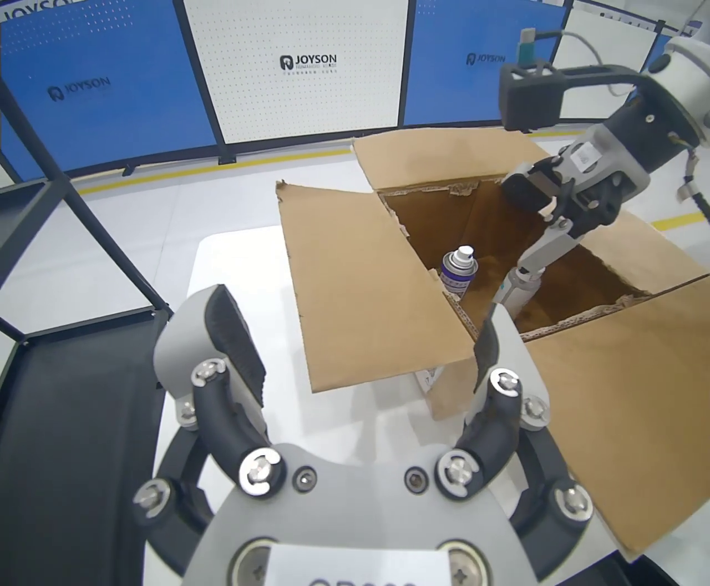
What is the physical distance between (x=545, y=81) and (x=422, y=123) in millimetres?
2665

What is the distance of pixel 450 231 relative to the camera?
0.41 meters

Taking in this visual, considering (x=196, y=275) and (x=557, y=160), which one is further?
(x=196, y=275)

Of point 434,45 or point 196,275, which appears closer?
point 196,275

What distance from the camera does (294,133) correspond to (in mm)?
2131

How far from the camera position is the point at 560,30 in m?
2.02

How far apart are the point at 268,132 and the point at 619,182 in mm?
2420

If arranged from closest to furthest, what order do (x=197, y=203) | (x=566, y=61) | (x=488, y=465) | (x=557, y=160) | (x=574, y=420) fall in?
(x=488, y=465) → (x=574, y=420) → (x=557, y=160) → (x=197, y=203) → (x=566, y=61)

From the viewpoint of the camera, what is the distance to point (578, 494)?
6.2 cm

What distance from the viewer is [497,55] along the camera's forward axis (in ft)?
6.86

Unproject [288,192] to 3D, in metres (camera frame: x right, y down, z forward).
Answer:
(-0.073, -0.101, 0.264)

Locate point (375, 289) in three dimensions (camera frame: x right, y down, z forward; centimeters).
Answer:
(1.1, -0.3, 20.1)

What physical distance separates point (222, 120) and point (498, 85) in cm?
237.6

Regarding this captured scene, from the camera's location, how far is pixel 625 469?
5.12 inches

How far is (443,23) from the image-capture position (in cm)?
183.8

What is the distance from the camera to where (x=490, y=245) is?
1.501 ft

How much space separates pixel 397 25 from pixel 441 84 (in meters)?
0.59

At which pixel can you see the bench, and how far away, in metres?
(233, 265), 0.461 metres
